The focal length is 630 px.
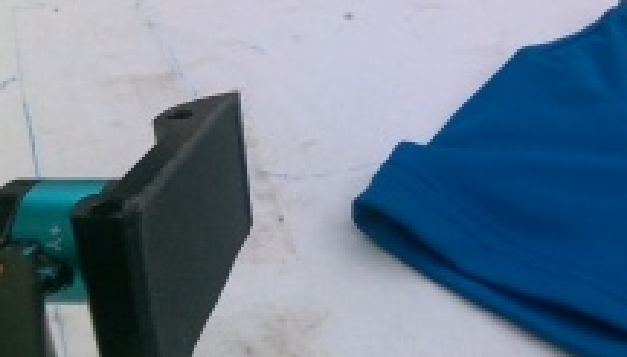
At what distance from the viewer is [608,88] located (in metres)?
0.256

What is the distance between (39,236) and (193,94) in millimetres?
167

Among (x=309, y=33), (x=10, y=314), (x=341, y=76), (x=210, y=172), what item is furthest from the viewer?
(x=309, y=33)

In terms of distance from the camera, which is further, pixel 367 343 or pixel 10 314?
pixel 367 343

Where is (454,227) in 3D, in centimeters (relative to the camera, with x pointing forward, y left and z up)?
(18.3, -4.1, -1.4)

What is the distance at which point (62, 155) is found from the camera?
8.36 inches

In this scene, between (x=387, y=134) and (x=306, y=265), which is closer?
(x=306, y=265)

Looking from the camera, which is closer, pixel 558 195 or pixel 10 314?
pixel 10 314

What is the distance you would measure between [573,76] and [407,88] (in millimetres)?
73

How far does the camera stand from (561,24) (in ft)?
1.035

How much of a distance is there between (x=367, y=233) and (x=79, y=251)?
0.118 metres

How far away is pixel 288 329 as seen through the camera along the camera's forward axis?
16.1cm

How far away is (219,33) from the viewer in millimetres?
286

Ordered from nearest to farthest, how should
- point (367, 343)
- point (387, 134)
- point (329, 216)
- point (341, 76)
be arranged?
1. point (367, 343)
2. point (329, 216)
3. point (387, 134)
4. point (341, 76)

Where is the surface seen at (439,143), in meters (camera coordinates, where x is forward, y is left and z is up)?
(0.221, -0.045, 0.012)

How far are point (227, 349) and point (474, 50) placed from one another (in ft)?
0.619

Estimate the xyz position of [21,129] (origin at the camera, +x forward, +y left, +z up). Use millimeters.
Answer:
(223, 95, 17)

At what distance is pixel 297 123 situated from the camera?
9.16 inches

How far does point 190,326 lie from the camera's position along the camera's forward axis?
0.286ft

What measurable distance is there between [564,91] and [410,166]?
0.096 m

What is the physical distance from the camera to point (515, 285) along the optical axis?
0.169 metres

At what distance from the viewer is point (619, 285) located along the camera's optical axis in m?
0.170

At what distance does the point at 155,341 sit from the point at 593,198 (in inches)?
6.46
